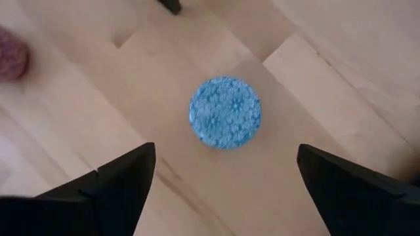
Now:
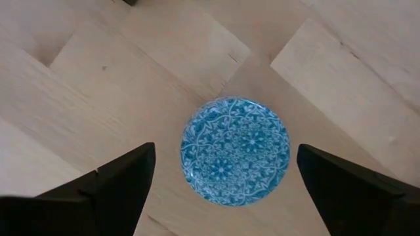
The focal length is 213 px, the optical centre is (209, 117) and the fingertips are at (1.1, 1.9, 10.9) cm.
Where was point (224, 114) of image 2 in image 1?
[219, 84]
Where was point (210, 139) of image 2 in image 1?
[208, 99]
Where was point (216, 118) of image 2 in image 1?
[213, 86]
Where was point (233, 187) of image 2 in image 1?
[219, 134]
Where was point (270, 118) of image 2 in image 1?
[248, 92]
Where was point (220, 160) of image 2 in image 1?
[213, 114]
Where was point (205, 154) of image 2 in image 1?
[204, 108]
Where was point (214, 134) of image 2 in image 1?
[211, 96]
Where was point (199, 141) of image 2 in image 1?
[201, 100]
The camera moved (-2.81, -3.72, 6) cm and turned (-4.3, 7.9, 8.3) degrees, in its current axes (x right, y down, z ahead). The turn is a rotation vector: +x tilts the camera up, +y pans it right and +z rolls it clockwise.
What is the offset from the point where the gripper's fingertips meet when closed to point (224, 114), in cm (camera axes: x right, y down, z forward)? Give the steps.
Match in image 1: (219, 84)
Lens distortion: small
Corrected for the turn = (219, 84) rotated by (4.3, -7.9, -8.3) degrees = (183, 68)
Parallax in y = 68 - 114 = -46 px
Pixels from centre = 68 - 117 = -49 px
Depth = (focal length * move down - pixels from centre * move ahead) / parallax = (213 * (-3.72) - (-49) * 6) / (-46) = (-792.36 - (-294)) / (-46) = -498.36 / (-46) = 10.8 cm
Right of the camera = (x - centre x) * depth / focal length = (224 - 209) * 10.8 / 213 = 0.8 cm
Down from the camera = (y - centre y) * depth / focal length = (114 - 117) * 10.8 / 213 = -0.2 cm
From the fingertips = (right, down, depth) - fingertips = (0.8, -0.2, 10.8) - (1.1, 1.9, 10.9) = (-0.3, -2.1, -0.1) cm
Would the fingertips close on that exact spot? no
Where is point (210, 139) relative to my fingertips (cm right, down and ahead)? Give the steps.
Match in image 1: (208, 99)
Lens distortion: small
Corrected for the turn = (208, 99) rotated by (4.3, -7.9, -8.3) degrees = (175, 85)
Parallax in y = 85 - 139 = -54 px
Pixels from centre = 85 - 117 = -32 px
Depth = (focal length * move down - pixels from centre * move ahead) / parallax = (213 * (-3.72) - (-32) * 6) / (-54) = (-792.36 - (-192)) / (-54) = -600.36 / (-54) = 11.1 cm
Right of the camera = (x - centre x) * depth / focal length = (210 - 209) * 11.1 / 213 = 0.1 cm
Down from the camera = (y - centre y) * depth / focal length = (139 - 117) * 11.1 / 213 = 1.1 cm
From the fingertips = (right, down, depth) - fingertips = (0.1, 1.1, 11.1) - (1.1, 1.9, 10.9) = (-1.0, -0.8, 0.2) cm
Would the fingertips close on that exact spot? yes
